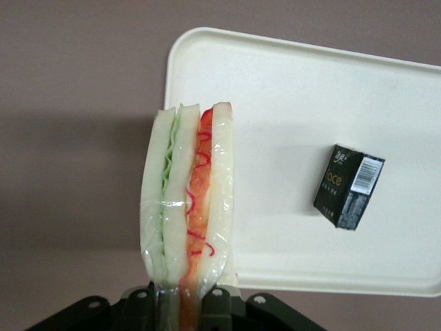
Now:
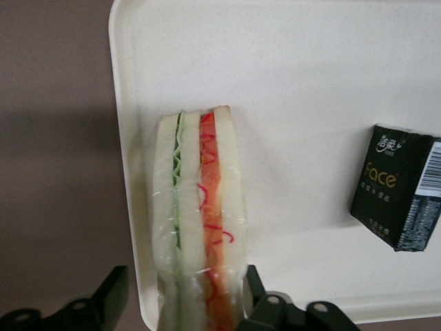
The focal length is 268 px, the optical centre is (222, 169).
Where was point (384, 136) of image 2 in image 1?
[339, 152]
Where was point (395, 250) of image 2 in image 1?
[336, 227]
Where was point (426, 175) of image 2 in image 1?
[358, 178]
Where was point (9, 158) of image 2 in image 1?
[83, 133]
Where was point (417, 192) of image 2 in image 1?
[352, 189]
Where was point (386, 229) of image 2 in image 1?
[331, 213]
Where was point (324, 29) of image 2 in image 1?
[307, 76]
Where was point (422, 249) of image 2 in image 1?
[353, 229]
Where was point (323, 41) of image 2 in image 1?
[306, 83]
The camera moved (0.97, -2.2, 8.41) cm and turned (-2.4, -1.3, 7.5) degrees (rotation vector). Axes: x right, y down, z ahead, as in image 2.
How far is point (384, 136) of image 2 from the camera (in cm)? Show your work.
In image 1: (339, 152)
Lens distortion: small
With the camera's turn undone = (339, 152) rotated by (2.4, 1.3, -7.5) degrees = (343, 125)
Disparity in x = 343 − 384 = -41 px
Pixels from centre = 343 − 222 = 121 px
Depth = (focal length × move right − pixels from centre × move ahead) / disparity = (268 × 0.97 − 121 × 8.41) / (-41) = (259.96 − 1017.61) / (-41) = -757.65 / (-41) = 18.5 cm
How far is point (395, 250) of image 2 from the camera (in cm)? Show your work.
In image 1: (336, 227)
Lens distortion: small
With the camera's turn undone = (336, 227) rotated by (2.4, 1.3, -7.5) degrees = (348, 200)
Disparity in y = 200 − 250 = -50 px
Pixels from centre = 200 − 169 = 31 px
Depth = (focal length × move down − pixels from centre × move ahead) / disparity = (268 × (-2.2) − 31 × 8.41) / (-50) = (-589.6 − 260.71) / (-50) = -850.31 / (-50) = 17.0 cm
